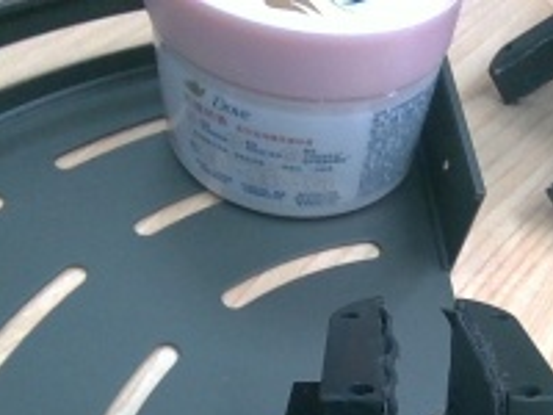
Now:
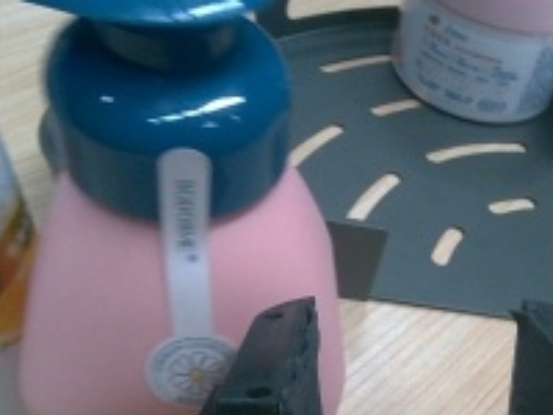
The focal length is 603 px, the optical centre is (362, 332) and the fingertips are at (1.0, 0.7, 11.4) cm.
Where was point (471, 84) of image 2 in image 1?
[277, 175]
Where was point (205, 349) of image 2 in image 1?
out of view
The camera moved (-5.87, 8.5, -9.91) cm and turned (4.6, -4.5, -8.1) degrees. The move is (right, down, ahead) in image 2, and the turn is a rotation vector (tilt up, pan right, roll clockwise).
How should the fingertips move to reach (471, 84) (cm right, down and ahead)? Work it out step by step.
Same point in image 1: (277, 175)
Lens distortion: small
With the camera's turn undone = (277, 175) rotated by (-4.6, 4.5, 8.1) degrees = (345, 220)
Disparity in y = 220 - 84 = 136 px
Pixels from centre = 220 - 332 = -112 px
Depth = (focal length * move down - pixels from centre * move ahead) / disparity = (603 * 8.5 - (-112) * (-9.91)) / 136 = (5125.5 - 1109.92) / 136 = 4015.58 / 136 = 29.5 cm
Right of the camera = (x - centre x) * depth / focal length = (471 - 362) * 29.5 / 603 = 5.3 cm
Down from the camera = (y - centre y) * depth / focal length = (84 - 332) * 29.5 / 603 = -12.1 cm
From the fingertips = (right, down, depth) - fingertips = (5.3, -12.1, 29.5) - (1.0, 0.7, 11.4) = (4.3, -12.8, 18.1) cm
If I closed now, would that point be between the fingertips? no
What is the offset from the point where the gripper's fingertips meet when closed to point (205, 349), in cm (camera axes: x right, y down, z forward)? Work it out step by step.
Same point in image 1: out of view, so can't triangulate
Estimated depth ~ 9.3 cm
Right of the camera = (x - centre x) * depth / focal length = (205 - 362) * 9.3 / 603 = -2.4 cm
Down from the camera = (y - centre y) * depth / focal length = (349 - 332) * 9.3 / 603 = 0.3 cm
From the fingertips = (right, down, depth) - fingertips = (-2.4, 0.3, 9.3) - (1.0, 0.7, 11.4) = (-3.4, -0.4, -2.1) cm
If I closed now, would that point be between the fingertips? maybe
